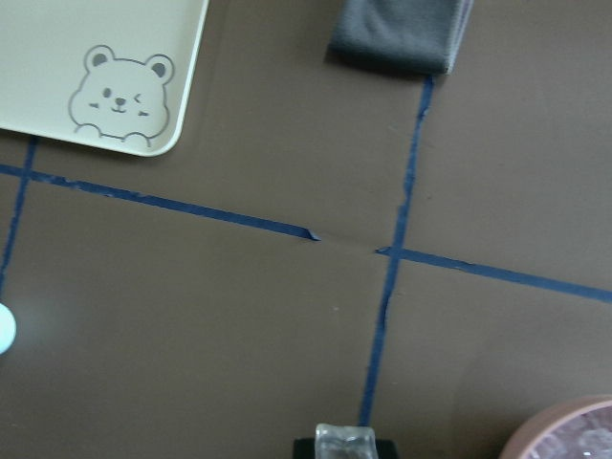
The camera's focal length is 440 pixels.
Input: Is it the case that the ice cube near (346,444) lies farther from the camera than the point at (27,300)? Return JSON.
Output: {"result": false}
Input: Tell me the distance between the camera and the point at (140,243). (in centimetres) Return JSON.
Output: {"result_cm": 45.1}
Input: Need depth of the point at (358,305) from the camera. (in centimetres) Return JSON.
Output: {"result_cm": 42.2}
